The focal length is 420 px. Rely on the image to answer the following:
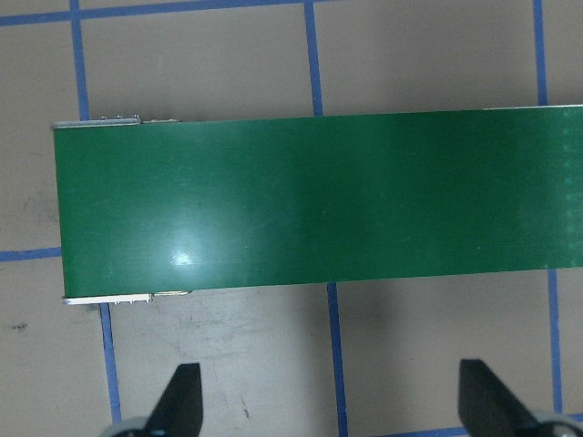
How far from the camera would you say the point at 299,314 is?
0.45 metres

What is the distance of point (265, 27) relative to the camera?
44.0 centimetres

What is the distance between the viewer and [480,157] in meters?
0.39

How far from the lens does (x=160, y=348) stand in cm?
44.7

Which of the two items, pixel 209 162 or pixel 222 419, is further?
pixel 222 419

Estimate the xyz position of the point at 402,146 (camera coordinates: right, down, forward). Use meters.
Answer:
(0.096, -0.063, 0.383)

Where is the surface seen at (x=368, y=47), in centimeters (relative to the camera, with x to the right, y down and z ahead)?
(7.6, -17.7, 44.4)

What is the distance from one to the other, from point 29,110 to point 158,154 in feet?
0.57

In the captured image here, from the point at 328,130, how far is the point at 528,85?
0.24 metres

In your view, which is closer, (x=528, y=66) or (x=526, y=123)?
(x=526, y=123)

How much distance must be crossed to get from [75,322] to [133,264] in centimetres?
13.1

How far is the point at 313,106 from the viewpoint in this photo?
443mm

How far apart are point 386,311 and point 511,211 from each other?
16.1cm

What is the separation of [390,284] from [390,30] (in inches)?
10.62

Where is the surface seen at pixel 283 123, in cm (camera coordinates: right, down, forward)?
(-1.2, -8.3, 37.7)

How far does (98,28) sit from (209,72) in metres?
0.12

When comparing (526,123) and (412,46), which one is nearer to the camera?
(526,123)

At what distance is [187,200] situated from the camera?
37.7cm

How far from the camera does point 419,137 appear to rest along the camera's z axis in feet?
1.26

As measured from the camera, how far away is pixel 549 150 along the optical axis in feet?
1.28

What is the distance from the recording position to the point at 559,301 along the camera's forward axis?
0.46 metres
